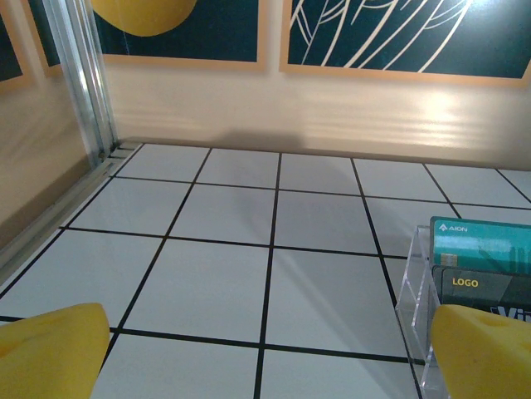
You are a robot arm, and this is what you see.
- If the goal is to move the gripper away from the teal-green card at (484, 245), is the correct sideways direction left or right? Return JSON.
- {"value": "left"}
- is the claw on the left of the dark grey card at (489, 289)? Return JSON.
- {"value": true}
